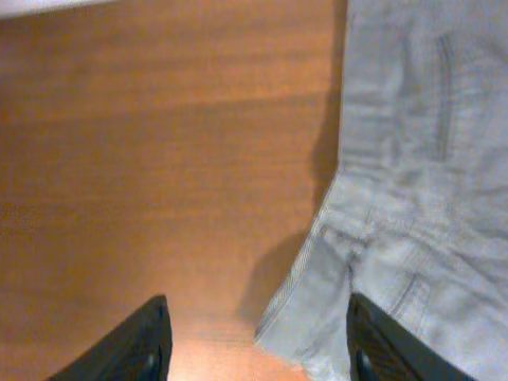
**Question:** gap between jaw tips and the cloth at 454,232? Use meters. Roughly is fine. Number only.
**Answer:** 0.29

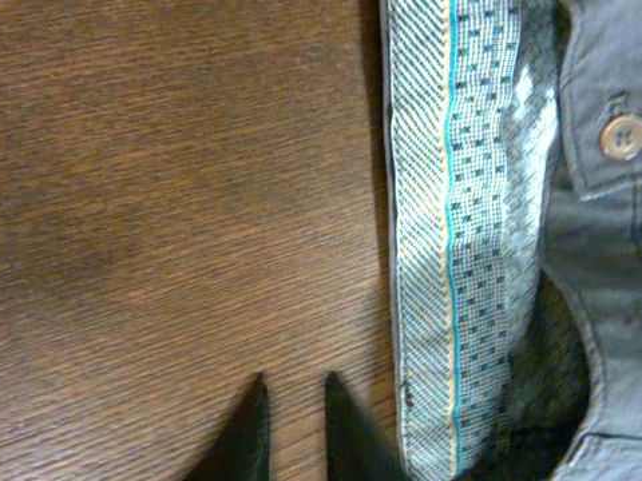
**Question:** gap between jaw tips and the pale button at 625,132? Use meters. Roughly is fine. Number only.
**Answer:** 0.15

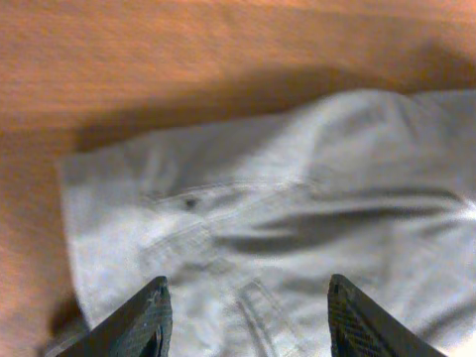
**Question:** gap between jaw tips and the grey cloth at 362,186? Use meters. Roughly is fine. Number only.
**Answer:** 0.23

